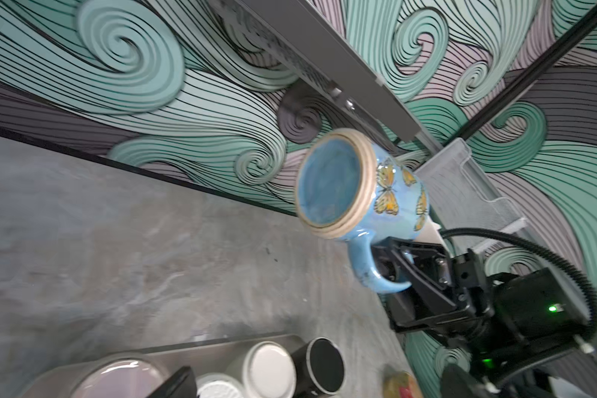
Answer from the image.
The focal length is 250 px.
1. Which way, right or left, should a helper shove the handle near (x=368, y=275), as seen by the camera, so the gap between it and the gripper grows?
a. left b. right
b.
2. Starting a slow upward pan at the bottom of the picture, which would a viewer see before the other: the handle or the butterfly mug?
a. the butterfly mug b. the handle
b.
